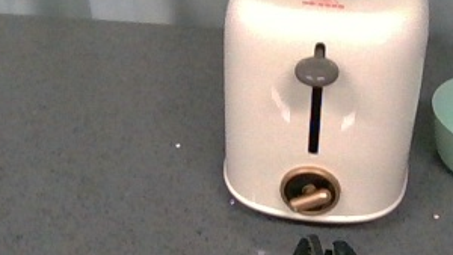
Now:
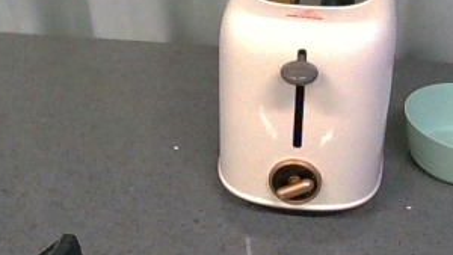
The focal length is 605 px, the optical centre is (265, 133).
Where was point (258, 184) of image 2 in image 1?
[269, 192]
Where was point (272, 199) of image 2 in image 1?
[284, 210]
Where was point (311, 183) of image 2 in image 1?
[329, 193]
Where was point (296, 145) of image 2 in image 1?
[312, 151]
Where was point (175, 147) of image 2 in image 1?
[177, 144]
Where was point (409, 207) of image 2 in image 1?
[437, 216]
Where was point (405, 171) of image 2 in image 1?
[432, 173]
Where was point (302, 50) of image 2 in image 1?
[320, 44]
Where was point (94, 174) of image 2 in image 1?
[87, 175]
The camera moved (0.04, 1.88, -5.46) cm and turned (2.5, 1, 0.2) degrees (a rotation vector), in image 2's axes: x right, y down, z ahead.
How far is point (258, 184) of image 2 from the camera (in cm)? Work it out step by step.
Same point in image 1: (269, 192)
Lens distortion: small
Without the rotation = (269, 192) rotated by (-2.5, -1, -0.2) degrees = (259, 219)
Shift in y = 219 - 184 = 35 px
Pixels from centre = 219 - 133 = 86 px
Depth = (focal length * move down - pixels from centre * move ahead) / shift = (605 * 1.88 - 86 * (-5.46)) / 35 = (1137.4 - (-469.56)) / 35 = 1606.96 / 35 = 45.9 cm
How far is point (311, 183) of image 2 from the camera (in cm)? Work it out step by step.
Same point in image 1: (329, 193)
Lens distortion: small
Without the rotation = (329, 193) rotated by (-2.5, -1, -0.2) degrees = (319, 219)
Shift in y = 219 - 183 = 36 px
Pixels from centre = 219 - 133 = 86 px
Depth = (focal length * move down - pixels from centre * move ahead) / shift = (605 * 1.88 - 86 * (-5.46)) / 36 = (1137.4 - (-469.56)) / 36 = 1606.96 / 36 = 44.6 cm
